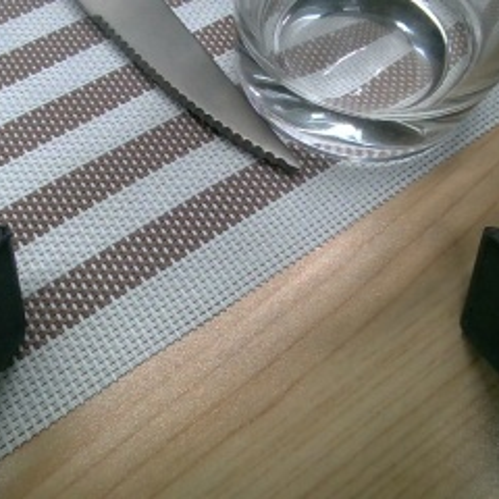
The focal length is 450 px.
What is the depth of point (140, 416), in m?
0.088
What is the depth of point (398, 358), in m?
0.093
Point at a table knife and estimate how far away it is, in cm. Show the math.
Position in the image: (188, 71)
Edge pixels: (174, 98), (213, 60)
Size in the image = √((213 − 174)² + (98 − 60)²) = 54 px
Actual size ≈ 1.5 cm
Distance from the camera = focal length × actual size ÷ size in the image = 450 × 1.5 ÷ 54 = 12.5 cm
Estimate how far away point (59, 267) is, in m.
0.099
